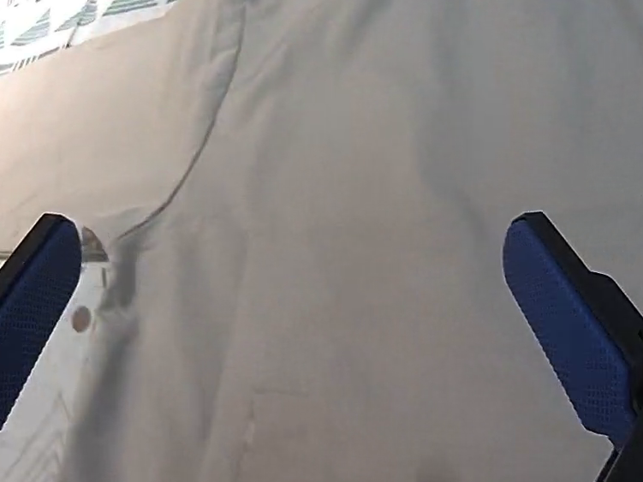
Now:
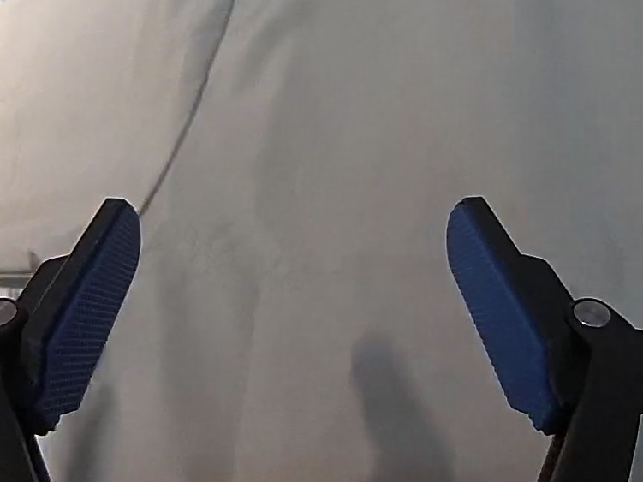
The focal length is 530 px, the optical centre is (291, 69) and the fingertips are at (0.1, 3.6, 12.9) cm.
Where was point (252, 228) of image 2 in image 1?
[243, 211]
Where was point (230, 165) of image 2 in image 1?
[229, 174]
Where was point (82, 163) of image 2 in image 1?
[117, 176]
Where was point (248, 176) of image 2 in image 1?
[242, 180]
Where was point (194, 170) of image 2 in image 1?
[204, 178]
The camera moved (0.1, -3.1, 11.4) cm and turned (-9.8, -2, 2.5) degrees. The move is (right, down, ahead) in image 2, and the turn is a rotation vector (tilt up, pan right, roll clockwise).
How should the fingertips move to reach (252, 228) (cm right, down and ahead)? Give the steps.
Same point in image 1: (243, 211)
Lens distortion: small
Corrected for the turn = (243, 211) rotated by (9.8, 2, -2.5) degrees = (267, 119)
Shift in y = 119 - 228 = -109 px
Pixels from centre = 119 - 69 = 50 px
Depth = (focal length × move down - pixels from centre × move ahead) / shift = (530 × (-3.1) - 50 × 11.4) / (-109) = (-1643 - 570) / (-109) = -2213 / (-109) = 20.3 cm
Right of the camera ≈ -1.6 cm
Down from the camera ≈ 6.3 cm
From the fingertips = (right, down, depth) - fingertips = (-1.6, 6.3, 20.3) - (0.1, 3.6, 12.9) = (-1.7, 2.7, 7.4) cm
Would the fingertips close on that exact spot? no
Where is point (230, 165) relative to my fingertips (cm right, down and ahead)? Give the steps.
Same point in image 1: (229, 174)
Lens distortion: small
Corrected for the turn = (229, 174) rotated by (9.8, 2, -2.5) degrees = (251, 84)
Shift in y = 84 - 165 = -81 px
Pixels from centre = 84 - 69 = 15 px
Depth = (focal length × move down - pixels from centre × move ahead) / shift = (530 × (-3.1) - 15 × 11.4) / (-81) = (-1643 - 171) / (-81) = -1814 / (-81) = 22.4 cm
Right of the camera = (x - centre x) × depth / focal length = (230 - 291) × 22.4 / 530 = -2.6 cm
Down from the camera = (y - centre y) × depth / focal length = (165 - 69) × 22.4 / 530 = 4.1 cm
From the fingertips = (right, down, depth) - fingertips = (-2.6, 4.1, 22.4) - (0.1, 3.6, 12.9) = (-2.7, 0.5, 9.5) cm
Would the fingertips close on that exact spot? no
